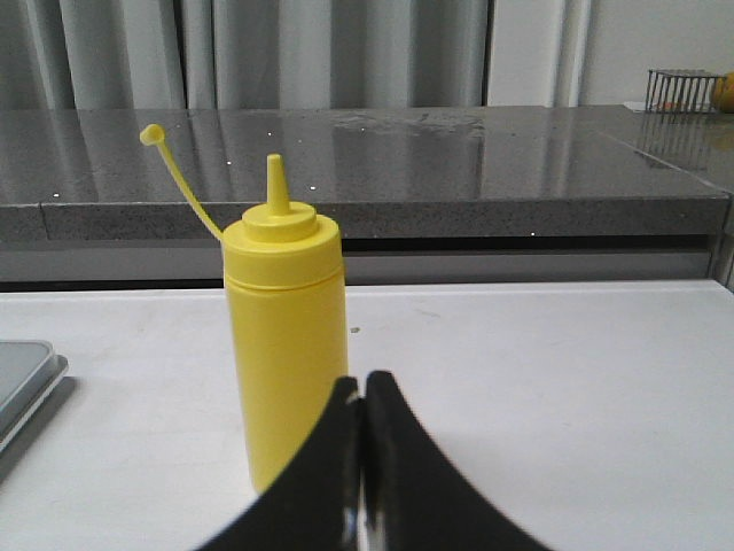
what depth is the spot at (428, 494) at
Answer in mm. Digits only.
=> 73
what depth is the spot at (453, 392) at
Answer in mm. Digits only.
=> 417
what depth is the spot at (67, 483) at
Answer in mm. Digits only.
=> 341
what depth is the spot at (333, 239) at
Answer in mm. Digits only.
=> 279
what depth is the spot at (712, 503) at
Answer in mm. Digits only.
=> 314
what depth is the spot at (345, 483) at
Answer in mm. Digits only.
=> 77
